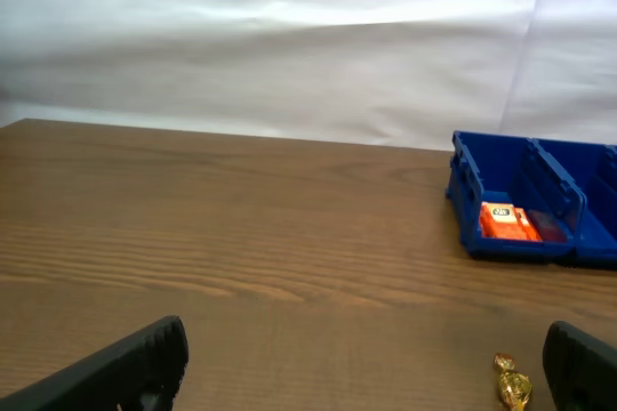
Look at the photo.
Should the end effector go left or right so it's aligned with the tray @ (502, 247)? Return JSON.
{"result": "right"}
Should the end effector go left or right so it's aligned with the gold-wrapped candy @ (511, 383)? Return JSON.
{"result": "right"}
